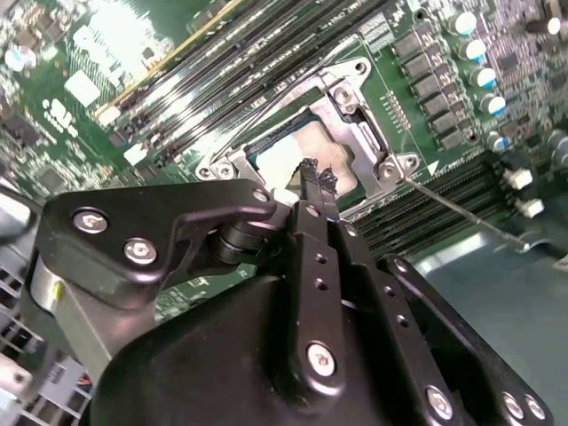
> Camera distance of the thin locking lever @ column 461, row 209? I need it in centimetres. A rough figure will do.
approx. 19 cm
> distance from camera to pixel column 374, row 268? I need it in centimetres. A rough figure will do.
approx. 10 cm
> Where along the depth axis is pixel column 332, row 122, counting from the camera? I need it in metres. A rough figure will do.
approx. 0.16 m
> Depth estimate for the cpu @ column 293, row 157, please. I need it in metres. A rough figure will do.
approx. 0.18 m
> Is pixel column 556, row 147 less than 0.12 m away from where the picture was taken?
no
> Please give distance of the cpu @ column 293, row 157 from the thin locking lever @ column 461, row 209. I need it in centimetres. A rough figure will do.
approx. 10 cm
